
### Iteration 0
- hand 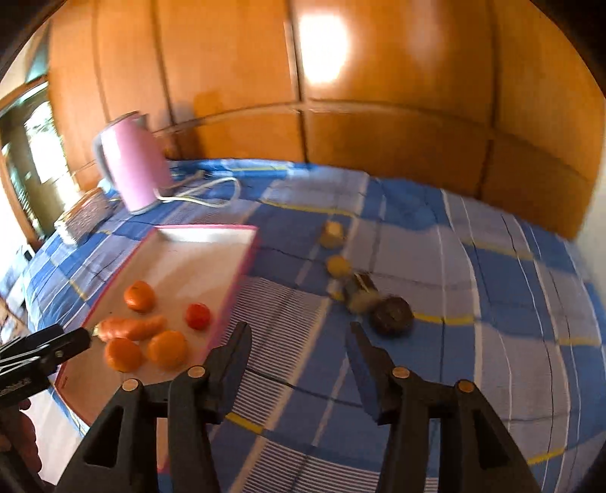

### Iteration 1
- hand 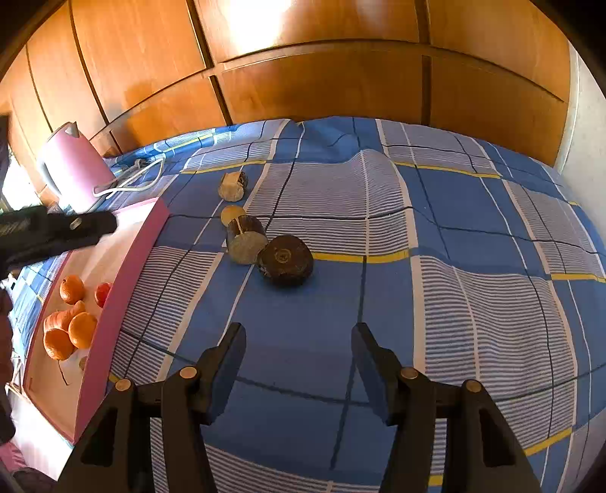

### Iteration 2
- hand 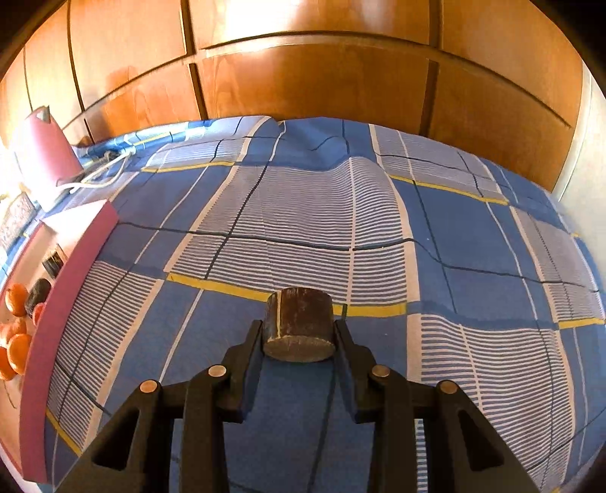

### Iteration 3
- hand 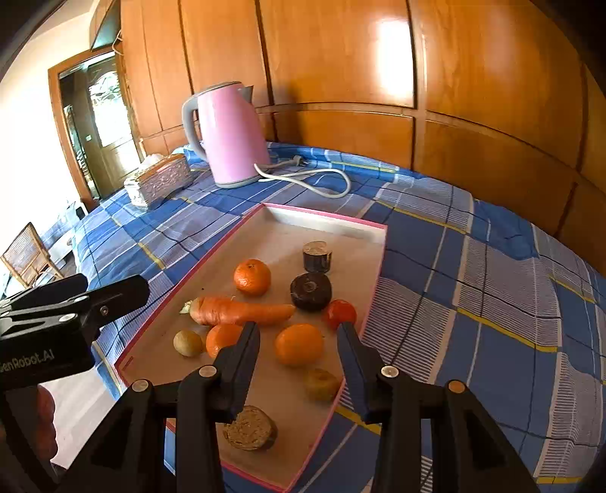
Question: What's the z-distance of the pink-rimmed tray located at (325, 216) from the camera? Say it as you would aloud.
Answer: thirty-one centimetres

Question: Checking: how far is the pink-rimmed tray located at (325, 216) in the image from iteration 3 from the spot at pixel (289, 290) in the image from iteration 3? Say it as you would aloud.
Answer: twelve centimetres

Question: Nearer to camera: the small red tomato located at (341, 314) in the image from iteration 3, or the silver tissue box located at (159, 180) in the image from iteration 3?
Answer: the small red tomato

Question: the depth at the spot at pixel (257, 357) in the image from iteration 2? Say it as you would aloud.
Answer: nine centimetres

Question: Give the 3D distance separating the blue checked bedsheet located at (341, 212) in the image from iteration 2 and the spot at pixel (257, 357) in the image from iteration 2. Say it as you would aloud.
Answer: thirteen centimetres

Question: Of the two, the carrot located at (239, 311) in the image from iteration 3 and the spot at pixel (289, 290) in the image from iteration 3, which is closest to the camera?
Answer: the carrot located at (239, 311) in the image from iteration 3

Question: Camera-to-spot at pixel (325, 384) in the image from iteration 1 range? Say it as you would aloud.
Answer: twelve centimetres

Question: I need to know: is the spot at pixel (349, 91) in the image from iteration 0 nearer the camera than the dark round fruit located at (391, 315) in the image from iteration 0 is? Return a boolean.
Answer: false

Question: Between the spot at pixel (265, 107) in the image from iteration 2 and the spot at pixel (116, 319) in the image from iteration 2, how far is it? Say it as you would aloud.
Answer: thirty-seven centimetres

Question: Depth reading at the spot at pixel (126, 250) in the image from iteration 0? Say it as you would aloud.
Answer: thirty-five centimetres

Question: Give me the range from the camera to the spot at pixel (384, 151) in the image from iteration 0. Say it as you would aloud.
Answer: forty centimetres

